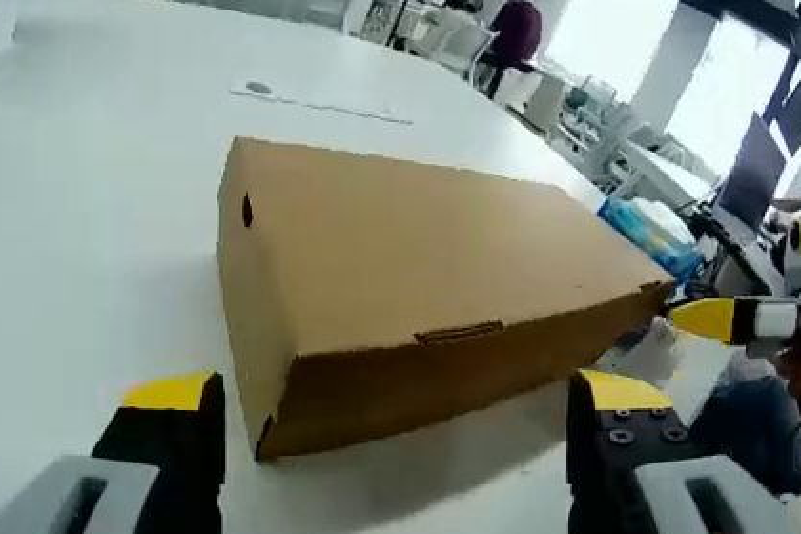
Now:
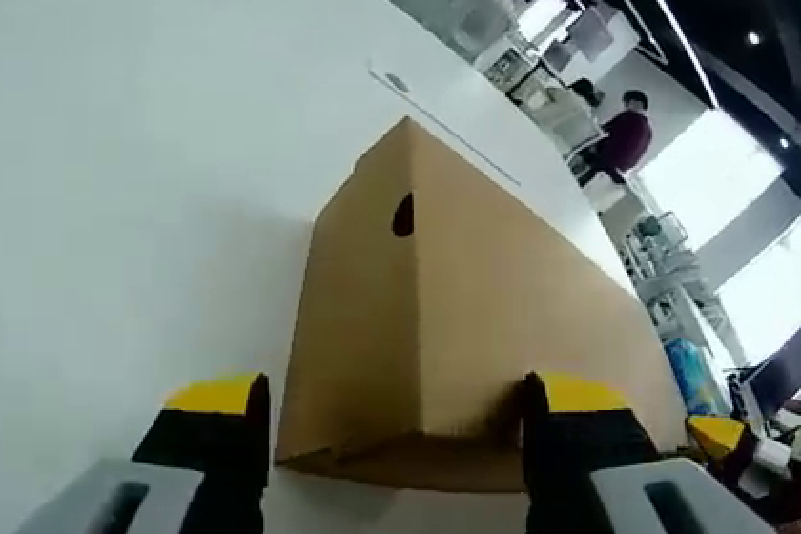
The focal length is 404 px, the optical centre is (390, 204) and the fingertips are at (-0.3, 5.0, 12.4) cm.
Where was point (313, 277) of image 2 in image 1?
[226, 293]
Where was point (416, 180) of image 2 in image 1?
[248, 180]
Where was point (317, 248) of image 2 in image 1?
[221, 266]
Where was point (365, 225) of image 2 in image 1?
[236, 231]
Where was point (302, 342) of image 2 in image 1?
[235, 342]
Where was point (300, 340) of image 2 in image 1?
[234, 342]
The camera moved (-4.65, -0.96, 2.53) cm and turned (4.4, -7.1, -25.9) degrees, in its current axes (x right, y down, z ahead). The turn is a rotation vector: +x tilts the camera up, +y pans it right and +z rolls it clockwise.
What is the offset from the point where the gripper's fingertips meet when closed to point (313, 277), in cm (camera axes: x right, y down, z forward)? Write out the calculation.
Same point in image 1: (226, 293)
Lens distortion: too large to triangulate
Depth ≈ 20.3 cm
Right of the camera = (x - centre x) * depth / focal length = (313 - 390) * 20.3 / 404 = -3.9 cm
Down from the camera = (y - centre y) * depth / focal length = (277 - 204) * 20.3 / 404 = 3.7 cm
From the fingertips = (right, down, depth) - fingertips = (-3.9, 3.7, 20.3) - (-0.3, 5.0, 12.4) = (-3.6, -1.3, 7.9) cm
Would the fingertips close on that exact spot? no
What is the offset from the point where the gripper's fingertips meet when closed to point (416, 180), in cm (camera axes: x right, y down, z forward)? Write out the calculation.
Same point in image 1: (248, 180)
Lens distortion: small
Corrected for the turn = (248, 180) rotated by (-4.4, 7.1, 25.9) degrees = (318, 164)
Disparity in x = 318 - 416 = -98 px
Pixels from centre = 318 - 390 = -72 px
Depth = (focal length * move right - pixels from centre * move ahead) / disparity = (404 * (-4.65) - (-72) * 2.53) / (-98) = (-1878.6 - (-182.16)) / (-98) = -1696.44 / (-98) = 17.3 cm
Right of the camera = (x - centre x) * depth / focal length = (416 - 390) * 17.3 / 404 = 1.1 cm
Down from the camera = (y - centre y) * depth / focal length = (180 - 204) * 17.3 / 404 = -1.0 cm
From the fingertips = (right, down, depth) - fingertips = (1.1, -1.0, 17.3) - (-0.3, 5.0, 12.4) = (1.4, -6.0, 4.9) cm
Would the fingertips close on that exact spot? no
